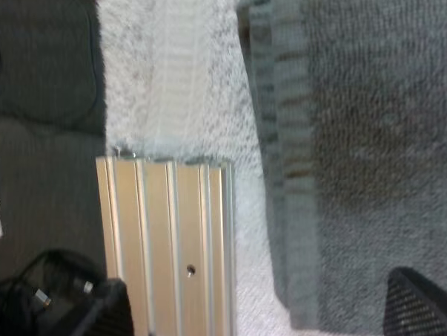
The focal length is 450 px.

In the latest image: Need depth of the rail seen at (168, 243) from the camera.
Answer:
approximately 9.6 inches
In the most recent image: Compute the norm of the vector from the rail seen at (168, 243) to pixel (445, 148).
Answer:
approximately 5.7 inches
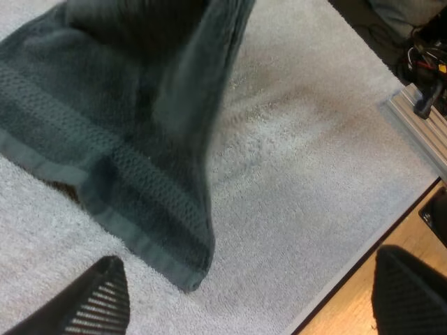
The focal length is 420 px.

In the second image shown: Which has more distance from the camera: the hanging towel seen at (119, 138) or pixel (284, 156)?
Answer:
pixel (284, 156)
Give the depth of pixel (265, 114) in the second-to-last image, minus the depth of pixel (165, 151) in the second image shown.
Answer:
-7.8 inches
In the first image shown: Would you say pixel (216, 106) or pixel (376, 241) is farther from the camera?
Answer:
pixel (216, 106)
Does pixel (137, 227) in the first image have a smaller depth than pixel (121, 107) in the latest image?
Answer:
yes
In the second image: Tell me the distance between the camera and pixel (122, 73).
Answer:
approximately 15.6 inches
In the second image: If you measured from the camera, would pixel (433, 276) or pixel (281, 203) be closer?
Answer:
pixel (433, 276)
